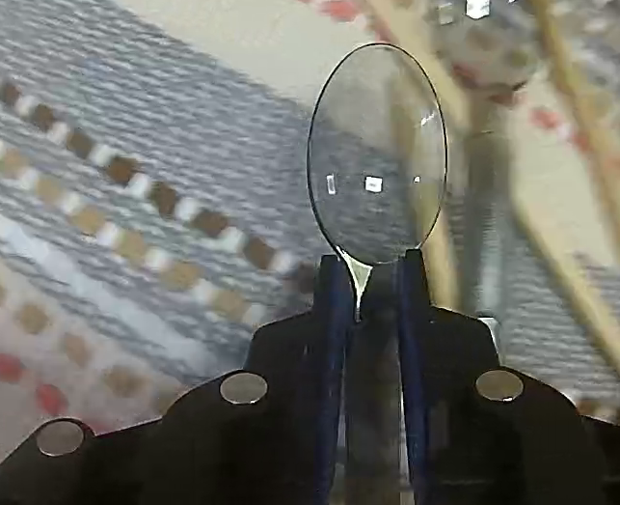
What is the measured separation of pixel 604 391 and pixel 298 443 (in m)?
0.101

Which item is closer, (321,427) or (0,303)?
(321,427)

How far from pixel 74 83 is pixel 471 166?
4.19 inches

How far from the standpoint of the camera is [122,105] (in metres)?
0.143

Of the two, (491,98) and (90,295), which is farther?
(491,98)

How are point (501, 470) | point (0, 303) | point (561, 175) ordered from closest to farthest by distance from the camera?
1. point (501, 470)
2. point (0, 303)
3. point (561, 175)

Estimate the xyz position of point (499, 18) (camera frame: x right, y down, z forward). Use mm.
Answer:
(56, -68, 160)

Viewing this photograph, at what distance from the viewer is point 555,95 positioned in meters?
0.157

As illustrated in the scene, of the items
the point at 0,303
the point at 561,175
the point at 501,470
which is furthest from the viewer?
the point at 561,175

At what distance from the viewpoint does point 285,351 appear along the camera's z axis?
0.093 meters

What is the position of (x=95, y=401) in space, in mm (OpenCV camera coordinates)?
(-49, 36, 129)

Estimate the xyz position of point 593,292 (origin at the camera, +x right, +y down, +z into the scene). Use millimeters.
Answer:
(73, 13, 144)

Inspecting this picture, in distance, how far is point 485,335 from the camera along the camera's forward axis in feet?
0.309

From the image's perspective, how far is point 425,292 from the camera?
0.351 ft

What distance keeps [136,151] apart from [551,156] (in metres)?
0.110

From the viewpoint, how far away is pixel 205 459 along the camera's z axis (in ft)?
0.234

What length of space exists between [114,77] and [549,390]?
0.411 ft

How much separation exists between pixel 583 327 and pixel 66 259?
5.13 inches

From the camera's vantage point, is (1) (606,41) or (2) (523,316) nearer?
(2) (523,316)

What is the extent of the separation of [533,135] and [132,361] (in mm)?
119

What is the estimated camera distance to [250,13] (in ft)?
0.500

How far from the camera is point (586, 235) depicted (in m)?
0.149

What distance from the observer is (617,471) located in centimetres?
6.7
